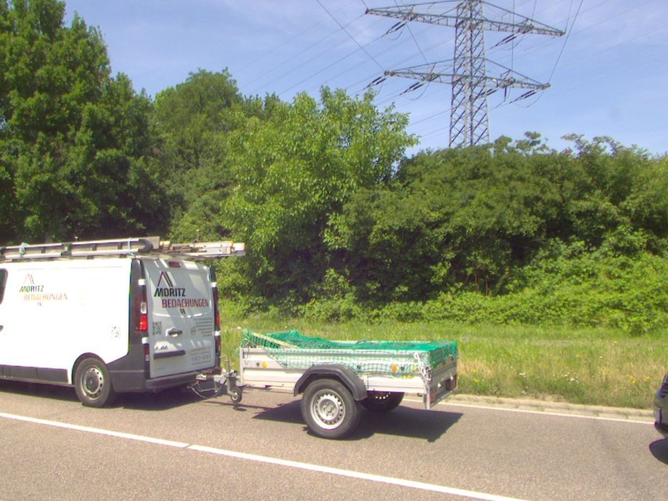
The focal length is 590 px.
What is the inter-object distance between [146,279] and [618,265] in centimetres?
1547

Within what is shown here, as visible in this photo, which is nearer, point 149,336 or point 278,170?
point 149,336

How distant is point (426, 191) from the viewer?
63.4 feet

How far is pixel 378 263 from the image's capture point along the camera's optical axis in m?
19.1

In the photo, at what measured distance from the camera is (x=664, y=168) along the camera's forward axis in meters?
22.9

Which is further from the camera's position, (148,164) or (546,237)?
(148,164)

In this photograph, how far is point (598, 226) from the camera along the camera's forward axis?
19211mm

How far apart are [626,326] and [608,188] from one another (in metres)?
5.69

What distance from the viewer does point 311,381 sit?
6.26 m

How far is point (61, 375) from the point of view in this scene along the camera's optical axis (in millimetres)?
7342

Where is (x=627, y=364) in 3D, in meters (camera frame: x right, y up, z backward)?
(4.23, -1.64, -9.31)

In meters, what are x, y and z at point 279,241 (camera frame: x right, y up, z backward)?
(-1.85, 0.27, -19.58)

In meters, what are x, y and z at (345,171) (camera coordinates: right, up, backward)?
(0.29, 2.43, -19.30)

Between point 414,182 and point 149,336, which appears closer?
point 149,336

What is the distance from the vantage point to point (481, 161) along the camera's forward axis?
76.5 ft

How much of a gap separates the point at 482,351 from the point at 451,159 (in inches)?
442

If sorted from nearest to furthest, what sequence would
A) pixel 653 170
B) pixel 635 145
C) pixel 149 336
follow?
pixel 149 336, pixel 635 145, pixel 653 170

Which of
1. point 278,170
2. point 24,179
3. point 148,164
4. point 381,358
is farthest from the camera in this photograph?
point 148,164

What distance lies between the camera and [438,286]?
62.3 ft

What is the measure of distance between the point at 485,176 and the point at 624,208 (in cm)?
435

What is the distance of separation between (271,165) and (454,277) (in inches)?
260

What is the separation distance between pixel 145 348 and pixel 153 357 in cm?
20

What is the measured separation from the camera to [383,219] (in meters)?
18.4
